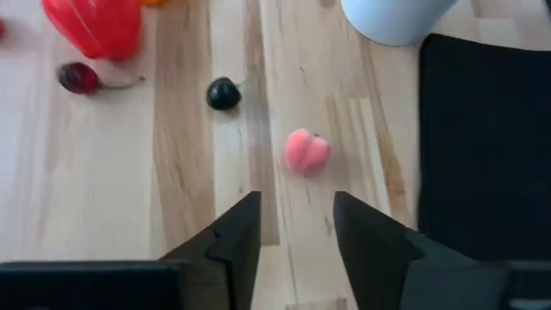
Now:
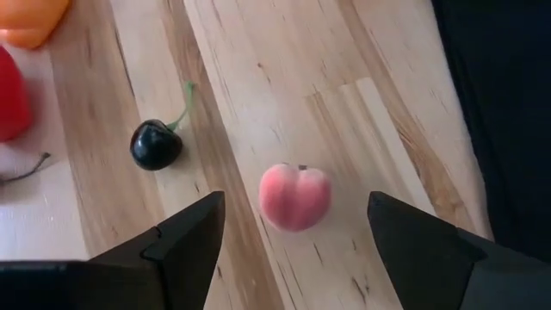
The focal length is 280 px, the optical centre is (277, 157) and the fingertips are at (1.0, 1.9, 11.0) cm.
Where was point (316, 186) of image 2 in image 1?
[323, 149]
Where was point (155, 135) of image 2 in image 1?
[227, 88]
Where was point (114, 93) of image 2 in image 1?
[196, 53]
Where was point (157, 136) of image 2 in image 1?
[229, 89]
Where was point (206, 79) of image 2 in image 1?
[263, 65]
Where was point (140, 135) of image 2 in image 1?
[216, 85]
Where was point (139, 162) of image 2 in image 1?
[210, 102]
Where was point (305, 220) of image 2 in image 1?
[308, 171]
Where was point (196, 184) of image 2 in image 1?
[240, 130]
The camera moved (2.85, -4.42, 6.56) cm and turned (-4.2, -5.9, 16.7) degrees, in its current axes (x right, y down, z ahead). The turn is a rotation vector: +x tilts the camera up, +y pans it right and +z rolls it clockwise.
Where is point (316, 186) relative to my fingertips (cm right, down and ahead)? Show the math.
Same point in image 1: (323, 149)
Lens distortion: small
With the camera's turn undone = (323, 149) rotated by (4.2, 5.9, -16.7) degrees = (346, 111)
Parallax in y = 111 − 186 = -75 px
Pixels from centre = 111 − 157 = -46 px
Depth = (focal length × move down − pixels from centre × move ahead) / parallax = (280 × (-4.42) − (-46) × 6.56) / (-75) = (-1237.6 − (-301.76)) / (-75) = -935.84 / (-75) = 12.5 cm
Right of the camera = (x − centre x) × depth / focal length = (316 − 277) × 12.5 / 280 = 1.7 cm
Down from the camera = (y − centre y) × depth / focal length = (186 − 157) × 12.5 / 280 = 1.3 cm
Offset = (right, down, depth) − fingertips = (1.7, 1.3, 12.5) − (1.0, 1.9, 11.0) = (0.7, -0.6, 1.5) cm
Is that point where the fingertips would close? no
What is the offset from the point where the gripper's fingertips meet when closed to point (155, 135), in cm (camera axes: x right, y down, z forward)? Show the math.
Same point in image 1: (227, 88)
Lens distortion: small
With the camera's turn undone = (227, 88) rotated by (4.2, 5.9, -16.7) degrees = (235, 81)
Parallax in x = 235 − 155 = 80 px
Pixels from centre = 235 − 277 = -42 px
Depth = (focal length × move right − pixels from centre × move ahead) / parallax = (280 × 2.85 − (-42) × 6.56) / 80 = (798 − (-275.52)) / 80 = 1073.52 / 80 = 13.4 cm
Right of the camera = (x − centre x) × depth / focal length = (155 − 277) × 13.4 / 280 = -5.8 cm
Down from the camera = (y − centre y) × depth / focal length = (135 − 157) × 13.4 / 280 = -1.1 cm
Offset = (right, down, depth) − fingertips = (-5.8, -1.1, 13.4) − (1.0, 1.9, 11.0) = (-6.8, -3.0, 2.4) cm
Is that point where the fingertips would close? no
